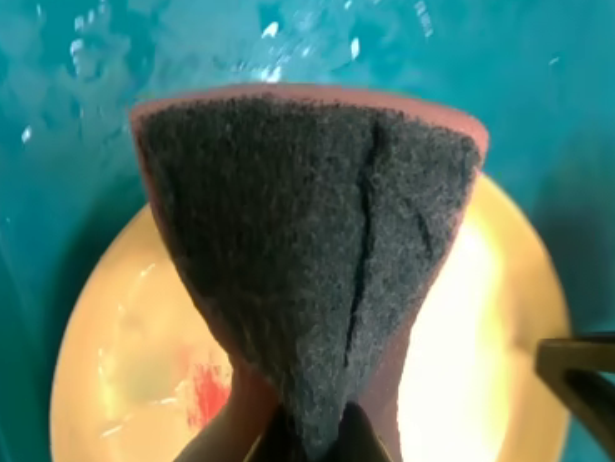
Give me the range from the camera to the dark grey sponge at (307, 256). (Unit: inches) 3.1 inches
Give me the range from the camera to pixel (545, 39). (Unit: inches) 8.9 inches
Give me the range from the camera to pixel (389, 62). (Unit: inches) 8.2 inches
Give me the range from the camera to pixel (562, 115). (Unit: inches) 9.0 inches
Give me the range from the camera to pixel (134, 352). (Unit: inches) 7.3 inches
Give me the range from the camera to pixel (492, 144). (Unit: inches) 8.7 inches
